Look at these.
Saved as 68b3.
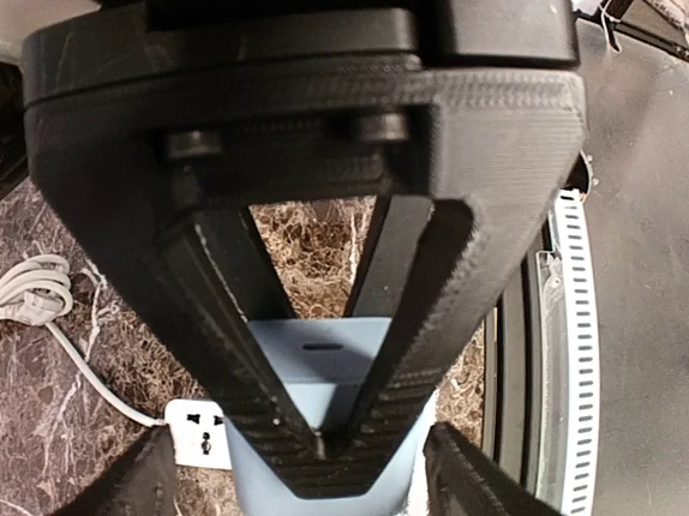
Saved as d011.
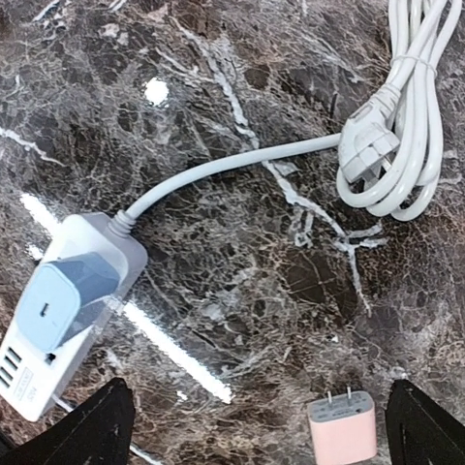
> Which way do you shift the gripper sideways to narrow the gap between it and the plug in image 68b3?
Left.
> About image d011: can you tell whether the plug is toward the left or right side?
Right.
